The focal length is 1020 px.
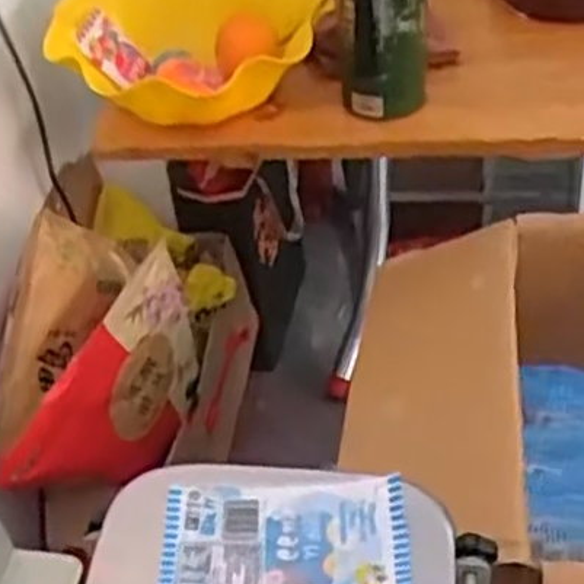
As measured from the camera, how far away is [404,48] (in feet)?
2.950

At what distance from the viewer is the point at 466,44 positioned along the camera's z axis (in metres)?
1.038

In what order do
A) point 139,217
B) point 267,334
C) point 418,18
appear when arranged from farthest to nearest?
point 267,334
point 139,217
point 418,18

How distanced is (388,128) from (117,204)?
40.9 cm

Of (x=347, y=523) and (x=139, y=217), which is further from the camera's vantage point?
(x=139, y=217)

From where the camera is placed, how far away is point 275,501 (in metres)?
0.440

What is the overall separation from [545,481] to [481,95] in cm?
36.6

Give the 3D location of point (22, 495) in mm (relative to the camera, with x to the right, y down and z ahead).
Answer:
(-229, 173, 849)

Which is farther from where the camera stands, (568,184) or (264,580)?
(568,184)

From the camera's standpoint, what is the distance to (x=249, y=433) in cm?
134.8

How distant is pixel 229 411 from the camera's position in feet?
4.251

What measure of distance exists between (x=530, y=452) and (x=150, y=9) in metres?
0.573

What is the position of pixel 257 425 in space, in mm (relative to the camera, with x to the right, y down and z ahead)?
(-47, 182, 1365)

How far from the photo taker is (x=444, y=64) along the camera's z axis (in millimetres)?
1003

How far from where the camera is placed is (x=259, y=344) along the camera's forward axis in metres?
1.402

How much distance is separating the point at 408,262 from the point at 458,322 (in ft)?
0.287

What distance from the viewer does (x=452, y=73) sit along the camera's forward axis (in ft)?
3.261

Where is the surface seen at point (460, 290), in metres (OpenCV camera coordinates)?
(0.131, -0.001, 0.792)

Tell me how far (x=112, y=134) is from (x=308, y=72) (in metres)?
0.192

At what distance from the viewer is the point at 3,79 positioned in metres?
0.951

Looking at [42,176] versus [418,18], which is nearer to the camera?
[418,18]

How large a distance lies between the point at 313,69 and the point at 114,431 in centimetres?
38.6

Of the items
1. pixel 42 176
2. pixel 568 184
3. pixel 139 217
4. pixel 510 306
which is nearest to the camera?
pixel 510 306
